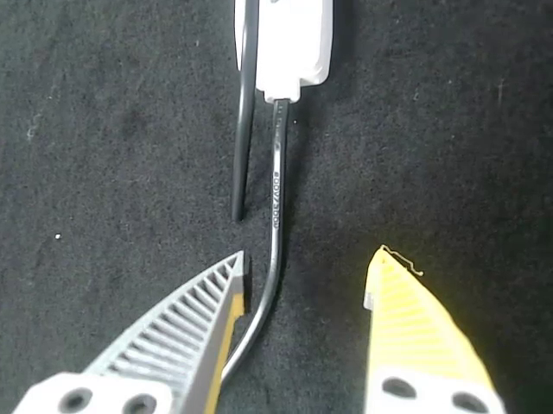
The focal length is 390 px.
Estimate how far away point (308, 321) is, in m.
0.136
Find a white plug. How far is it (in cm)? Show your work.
Location: (295, 43)
Endpoints: (257, 51), (330, 51)
Span in the image = 330 - 257 = 73 px
True span ≈ 2.4 cm
Distance from the camera = focal length × true span / span in the image = 390 × 2.4 / 73 = 12.8 cm
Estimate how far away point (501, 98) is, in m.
0.120
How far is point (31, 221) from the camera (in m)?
0.181
